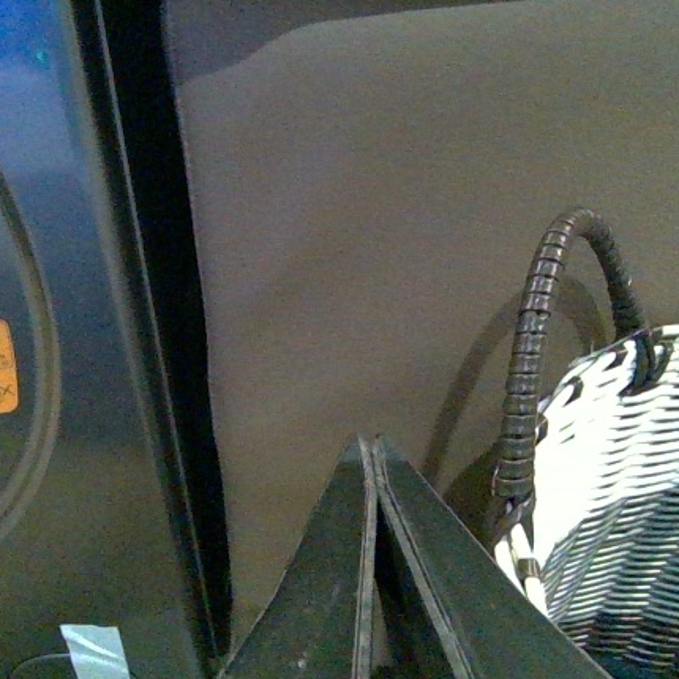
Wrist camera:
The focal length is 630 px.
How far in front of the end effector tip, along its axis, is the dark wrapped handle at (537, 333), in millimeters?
Approx. 91 mm
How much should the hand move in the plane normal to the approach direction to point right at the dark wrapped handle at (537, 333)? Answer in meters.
Right 0.066 m, down 0.036 m
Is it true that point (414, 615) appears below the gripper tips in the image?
Yes
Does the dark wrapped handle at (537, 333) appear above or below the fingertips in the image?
Above
